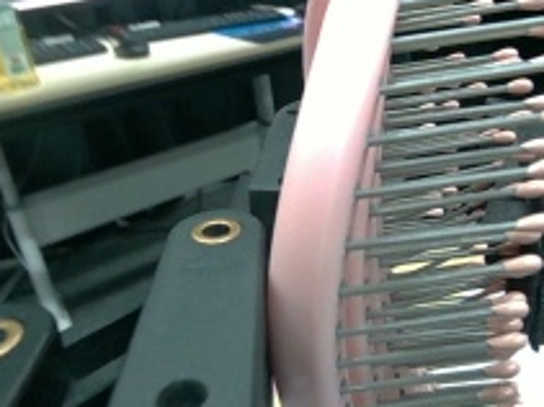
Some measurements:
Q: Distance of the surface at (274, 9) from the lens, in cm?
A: 172.1
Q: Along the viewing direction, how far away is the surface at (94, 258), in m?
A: 1.992
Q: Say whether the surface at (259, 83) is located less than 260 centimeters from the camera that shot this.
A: yes
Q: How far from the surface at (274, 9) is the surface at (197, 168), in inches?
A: 21.5
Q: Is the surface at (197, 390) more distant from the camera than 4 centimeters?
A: yes
